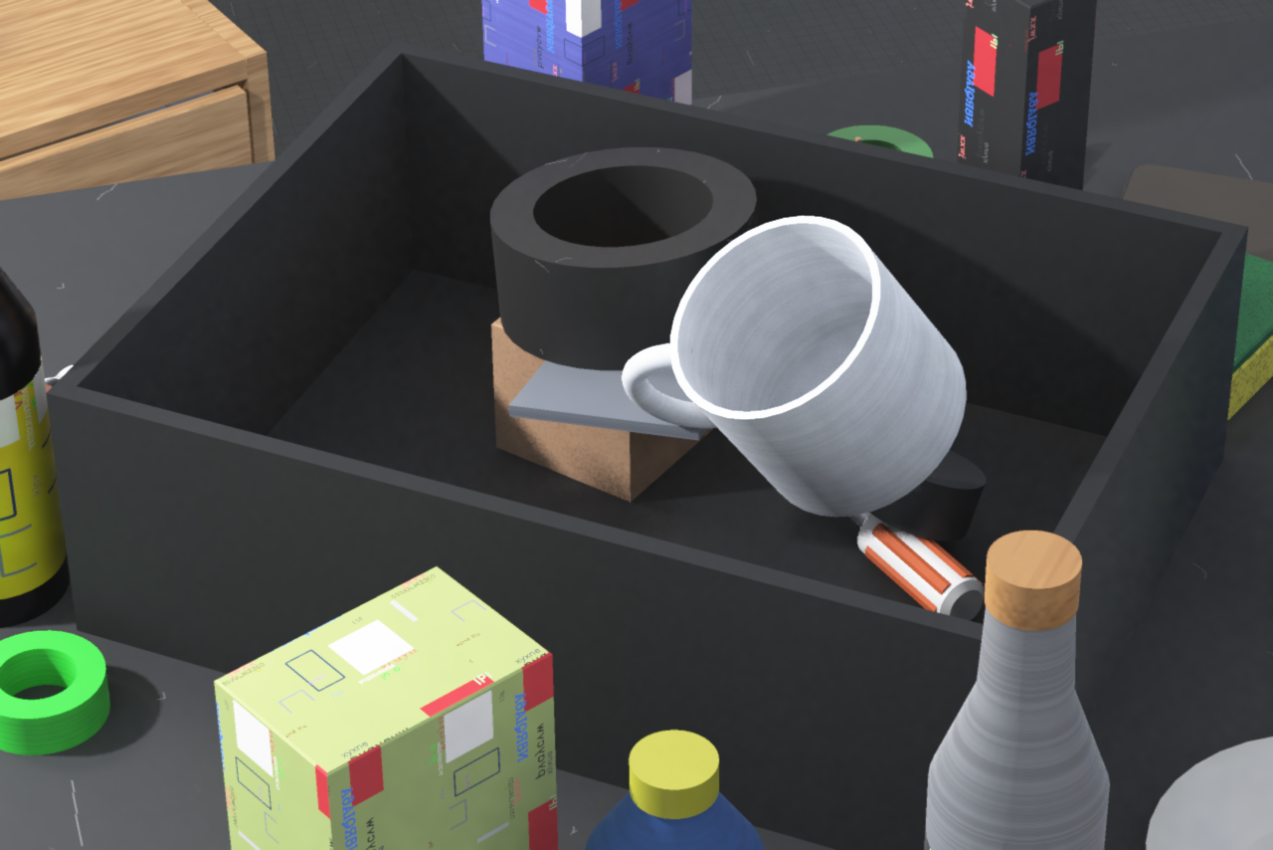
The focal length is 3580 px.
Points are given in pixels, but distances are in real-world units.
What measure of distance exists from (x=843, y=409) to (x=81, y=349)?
44.7 centimetres

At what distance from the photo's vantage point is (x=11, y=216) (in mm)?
1731

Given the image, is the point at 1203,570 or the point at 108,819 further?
the point at 1203,570

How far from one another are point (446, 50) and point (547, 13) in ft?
5.968

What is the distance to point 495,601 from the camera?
136.4 cm

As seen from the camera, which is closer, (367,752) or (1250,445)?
(367,752)

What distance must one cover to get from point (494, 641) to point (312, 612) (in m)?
0.212

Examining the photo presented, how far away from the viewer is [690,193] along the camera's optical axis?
1.527 metres

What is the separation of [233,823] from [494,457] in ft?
1.183

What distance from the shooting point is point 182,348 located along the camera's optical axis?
58.41 inches

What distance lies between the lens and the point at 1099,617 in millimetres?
1396

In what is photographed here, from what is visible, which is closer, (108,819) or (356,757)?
(356,757)

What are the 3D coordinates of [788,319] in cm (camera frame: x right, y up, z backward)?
(6.0, 4.2, -142.5)

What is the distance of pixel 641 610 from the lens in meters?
1.335

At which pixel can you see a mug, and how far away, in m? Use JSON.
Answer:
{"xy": [792, 342], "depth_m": 1.434}

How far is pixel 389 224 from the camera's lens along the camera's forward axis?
5.404ft

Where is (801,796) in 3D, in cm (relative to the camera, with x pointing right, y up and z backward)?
(6.2, -14.1, -135.5)

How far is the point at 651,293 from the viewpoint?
1.461 meters
